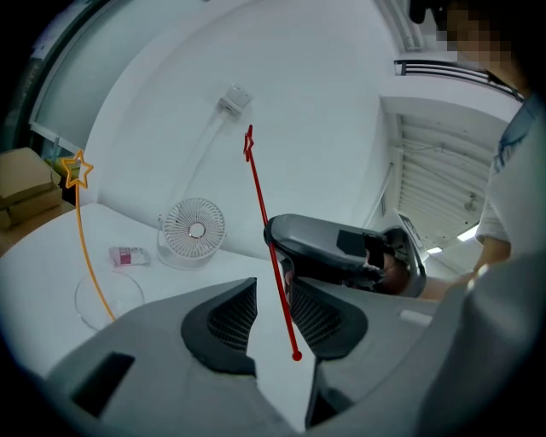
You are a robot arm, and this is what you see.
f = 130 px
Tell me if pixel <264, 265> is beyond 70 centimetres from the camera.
Nope
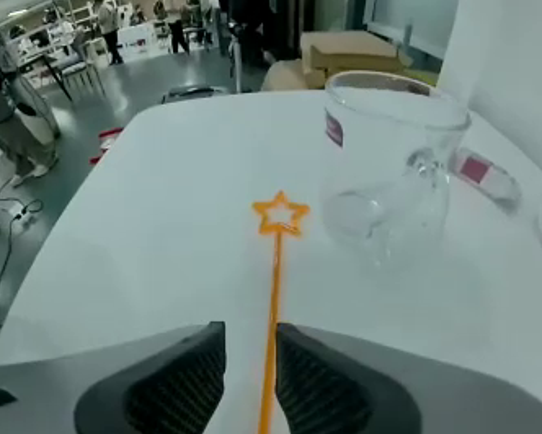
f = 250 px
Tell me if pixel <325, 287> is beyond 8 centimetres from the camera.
Yep
